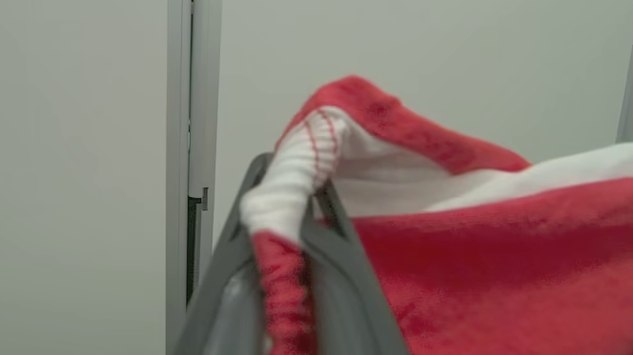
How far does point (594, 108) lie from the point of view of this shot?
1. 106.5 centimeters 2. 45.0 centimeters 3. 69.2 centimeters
1
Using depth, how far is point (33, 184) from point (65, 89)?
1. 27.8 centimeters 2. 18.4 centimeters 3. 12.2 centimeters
3
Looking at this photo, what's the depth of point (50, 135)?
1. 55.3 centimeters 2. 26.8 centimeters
1
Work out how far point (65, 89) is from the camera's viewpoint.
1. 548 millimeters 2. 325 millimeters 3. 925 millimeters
1
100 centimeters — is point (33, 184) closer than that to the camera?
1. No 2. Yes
2
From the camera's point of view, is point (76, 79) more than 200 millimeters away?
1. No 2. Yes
2
